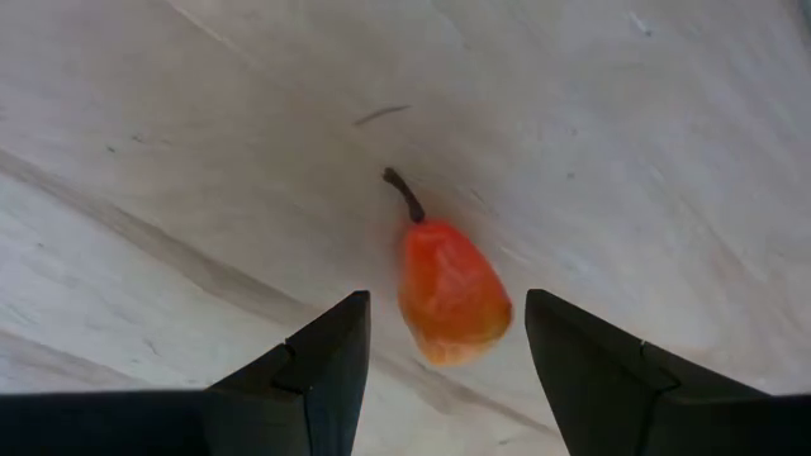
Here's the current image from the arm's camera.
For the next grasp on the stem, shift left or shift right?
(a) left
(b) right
a
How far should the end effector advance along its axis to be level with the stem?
0.01m
